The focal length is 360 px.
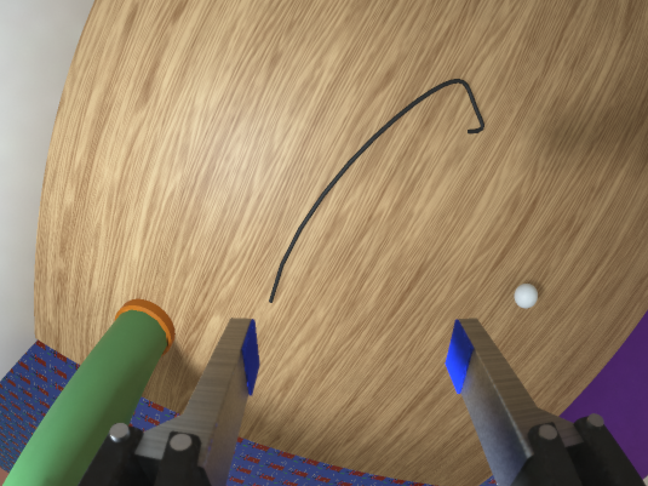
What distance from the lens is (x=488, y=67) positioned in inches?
13.10

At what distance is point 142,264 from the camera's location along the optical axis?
0.421 m

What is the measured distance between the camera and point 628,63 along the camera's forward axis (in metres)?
0.314

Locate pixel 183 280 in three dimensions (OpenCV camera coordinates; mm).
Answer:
(-177, 47, 429)

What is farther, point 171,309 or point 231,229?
point 171,309

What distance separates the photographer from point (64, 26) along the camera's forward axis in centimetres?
27.3

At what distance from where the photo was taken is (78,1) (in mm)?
269

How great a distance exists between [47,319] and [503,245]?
0.689 m

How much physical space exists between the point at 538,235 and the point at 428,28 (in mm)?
284

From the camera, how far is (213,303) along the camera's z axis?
1.448ft

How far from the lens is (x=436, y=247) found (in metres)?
0.413

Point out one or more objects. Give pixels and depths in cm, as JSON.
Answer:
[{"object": "ball", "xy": [526, 296], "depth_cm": 40.6}]

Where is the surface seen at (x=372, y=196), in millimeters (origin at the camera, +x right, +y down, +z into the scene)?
(53, -51, 390)

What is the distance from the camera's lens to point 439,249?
0.413 meters

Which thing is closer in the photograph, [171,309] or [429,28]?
[429,28]

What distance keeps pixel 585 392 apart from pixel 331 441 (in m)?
0.652

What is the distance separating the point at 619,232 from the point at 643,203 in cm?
6.5
